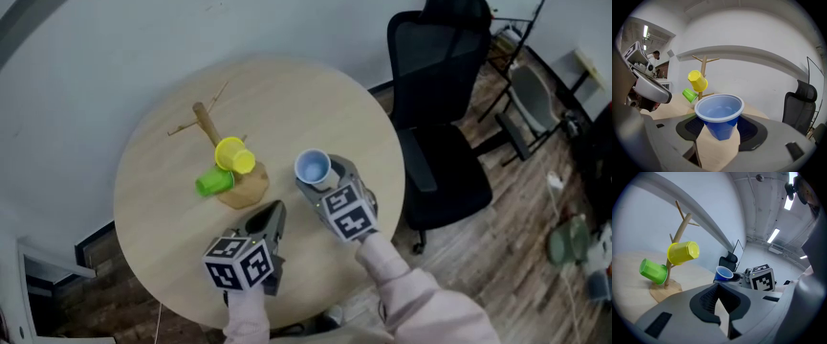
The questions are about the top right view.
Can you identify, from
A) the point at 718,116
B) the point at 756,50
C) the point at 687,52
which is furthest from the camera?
the point at 687,52

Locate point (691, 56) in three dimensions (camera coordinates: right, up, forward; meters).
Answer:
(-0.679, 0.727, 1.014)

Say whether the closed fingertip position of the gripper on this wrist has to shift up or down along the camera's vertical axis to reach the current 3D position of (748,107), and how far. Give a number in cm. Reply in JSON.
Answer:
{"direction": "down", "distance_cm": 16.7}

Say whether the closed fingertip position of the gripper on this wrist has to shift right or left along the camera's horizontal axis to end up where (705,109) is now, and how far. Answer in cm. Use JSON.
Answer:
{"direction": "left", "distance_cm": 2.1}

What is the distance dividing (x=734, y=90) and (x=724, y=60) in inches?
20.58

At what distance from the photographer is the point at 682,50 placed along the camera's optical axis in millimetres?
913

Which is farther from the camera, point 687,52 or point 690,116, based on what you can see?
point 687,52

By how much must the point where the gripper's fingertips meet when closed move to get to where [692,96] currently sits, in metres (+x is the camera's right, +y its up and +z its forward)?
(-0.137, 0.002, 0.135)

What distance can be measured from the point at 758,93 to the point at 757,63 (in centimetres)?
46.5

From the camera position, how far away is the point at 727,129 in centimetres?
6.7

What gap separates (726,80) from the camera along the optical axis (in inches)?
31.81

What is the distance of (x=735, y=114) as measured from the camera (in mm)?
55

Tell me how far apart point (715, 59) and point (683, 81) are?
128.9 centimetres

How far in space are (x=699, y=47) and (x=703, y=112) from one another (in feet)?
3.508

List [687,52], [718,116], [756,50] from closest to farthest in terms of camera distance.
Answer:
[718,116] → [756,50] → [687,52]

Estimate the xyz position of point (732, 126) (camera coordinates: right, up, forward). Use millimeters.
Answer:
(21, -66, 70)

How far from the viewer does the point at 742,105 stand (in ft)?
0.214

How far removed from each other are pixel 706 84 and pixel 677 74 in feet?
5.192

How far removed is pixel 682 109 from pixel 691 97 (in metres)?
0.152

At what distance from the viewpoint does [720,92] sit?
33.65 inches

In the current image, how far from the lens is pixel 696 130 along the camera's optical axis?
6.0 centimetres

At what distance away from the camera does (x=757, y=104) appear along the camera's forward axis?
0.674 metres

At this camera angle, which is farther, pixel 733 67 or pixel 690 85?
pixel 690 85

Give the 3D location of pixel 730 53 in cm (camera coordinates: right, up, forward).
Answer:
(16.8, 54.5, 75.0)

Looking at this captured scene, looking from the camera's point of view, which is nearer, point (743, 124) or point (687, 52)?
point (743, 124)

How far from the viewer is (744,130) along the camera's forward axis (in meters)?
0.059

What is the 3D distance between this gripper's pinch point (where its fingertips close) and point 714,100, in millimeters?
27
